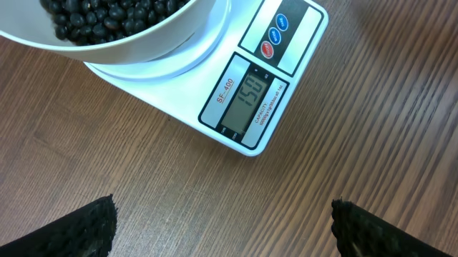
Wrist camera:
> To spot the white bowl at (x=26, y=22) near the end of an edge-to-edge sweep of the photo, should the sweep begin at the left or right edge? Format: JSON
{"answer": "right"}
> If the robot shifts sideways to the camera's left, does it go toward or away from the white bowl at (x=26, y=22)? Format: JSON
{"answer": "toward"}
